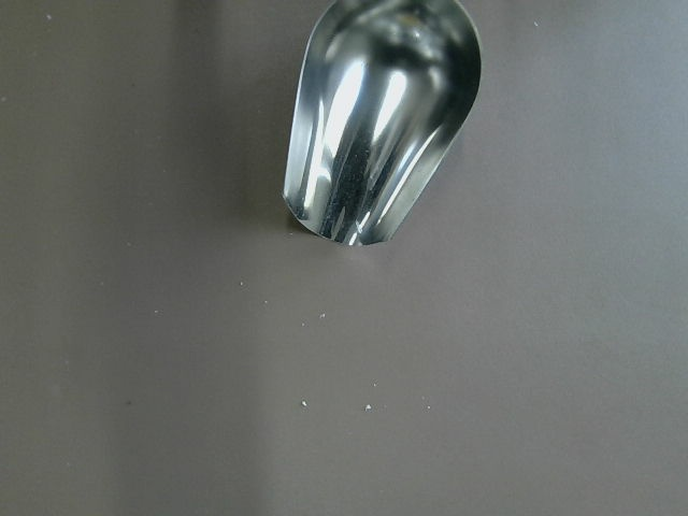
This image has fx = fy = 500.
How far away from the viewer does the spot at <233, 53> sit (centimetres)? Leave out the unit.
30.2
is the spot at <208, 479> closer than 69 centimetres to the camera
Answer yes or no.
Yes
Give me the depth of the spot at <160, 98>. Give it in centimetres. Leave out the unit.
30.0
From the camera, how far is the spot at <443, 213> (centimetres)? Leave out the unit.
30.7
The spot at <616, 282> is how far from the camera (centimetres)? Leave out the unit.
31.2
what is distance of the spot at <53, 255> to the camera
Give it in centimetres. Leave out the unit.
29.8
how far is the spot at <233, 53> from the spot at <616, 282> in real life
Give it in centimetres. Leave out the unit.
27.6
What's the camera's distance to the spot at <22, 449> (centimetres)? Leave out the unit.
29.7
